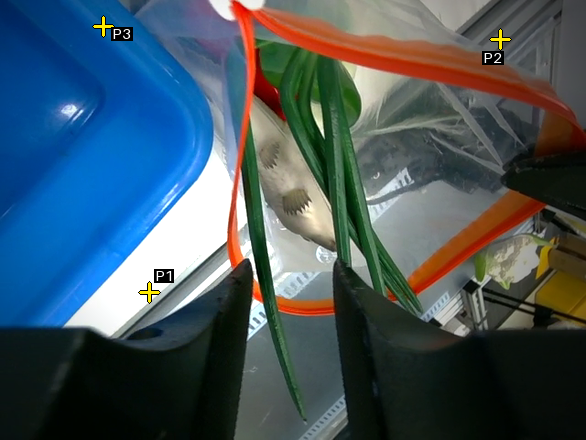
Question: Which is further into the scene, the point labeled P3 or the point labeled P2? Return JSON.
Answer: {"value": "point labeled P2"}

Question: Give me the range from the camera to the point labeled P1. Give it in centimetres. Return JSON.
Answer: {"value_cm": 37.8}

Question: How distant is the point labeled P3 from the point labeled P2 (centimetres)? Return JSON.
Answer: {"value_cm": 51.2}

